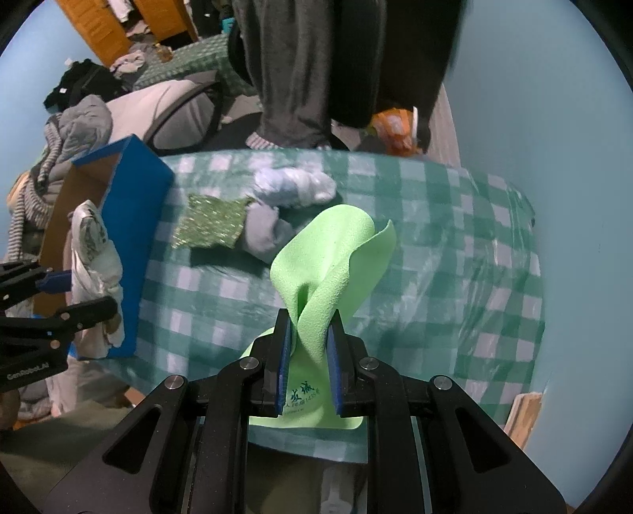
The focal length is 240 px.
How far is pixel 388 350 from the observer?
0.791 ft

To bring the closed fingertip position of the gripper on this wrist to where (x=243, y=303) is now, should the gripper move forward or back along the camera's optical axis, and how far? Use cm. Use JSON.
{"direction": "forward", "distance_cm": 15.0}

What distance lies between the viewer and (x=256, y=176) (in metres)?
0.264

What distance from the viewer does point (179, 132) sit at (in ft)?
3.173

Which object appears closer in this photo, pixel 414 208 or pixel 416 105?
pixel 414 208

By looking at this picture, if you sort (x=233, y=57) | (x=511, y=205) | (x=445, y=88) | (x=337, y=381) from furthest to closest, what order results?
(x=445, y=88) > (x=233, y=57) > (x=511, y=205) > (x=337, y=381)

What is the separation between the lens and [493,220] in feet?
0.840

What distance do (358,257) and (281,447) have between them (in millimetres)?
255

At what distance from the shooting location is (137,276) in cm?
29.3

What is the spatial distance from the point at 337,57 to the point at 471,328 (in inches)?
20.85

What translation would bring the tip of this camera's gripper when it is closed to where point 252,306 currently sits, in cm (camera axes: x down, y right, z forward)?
(2.2, -6.3, 14.8)

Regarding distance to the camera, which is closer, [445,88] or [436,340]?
[436,340]

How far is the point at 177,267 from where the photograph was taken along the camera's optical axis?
305mm

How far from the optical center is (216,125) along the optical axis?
2.200ft

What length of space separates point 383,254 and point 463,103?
76.9 cm

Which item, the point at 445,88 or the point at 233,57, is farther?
the point at 445,88

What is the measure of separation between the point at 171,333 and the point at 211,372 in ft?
0.258

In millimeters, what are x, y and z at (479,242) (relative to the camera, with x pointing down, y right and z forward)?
(-17, 220, 253)

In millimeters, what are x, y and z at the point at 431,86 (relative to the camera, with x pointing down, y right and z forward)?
(-699, 519, 726)

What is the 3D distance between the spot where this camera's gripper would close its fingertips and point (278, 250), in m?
0.146

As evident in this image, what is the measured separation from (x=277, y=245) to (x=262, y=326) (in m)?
0.095

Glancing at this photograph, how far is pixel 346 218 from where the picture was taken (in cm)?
13.2

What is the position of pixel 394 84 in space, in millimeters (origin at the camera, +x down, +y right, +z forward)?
(-723, 372, 787)

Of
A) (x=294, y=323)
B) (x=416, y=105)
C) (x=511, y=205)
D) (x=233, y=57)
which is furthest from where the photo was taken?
(x=416, y=105)

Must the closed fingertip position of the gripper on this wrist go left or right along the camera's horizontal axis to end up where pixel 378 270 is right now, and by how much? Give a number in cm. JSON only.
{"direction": "right", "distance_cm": 3.8}

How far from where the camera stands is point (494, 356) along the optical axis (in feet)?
0.698

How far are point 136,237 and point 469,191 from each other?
47.1cm
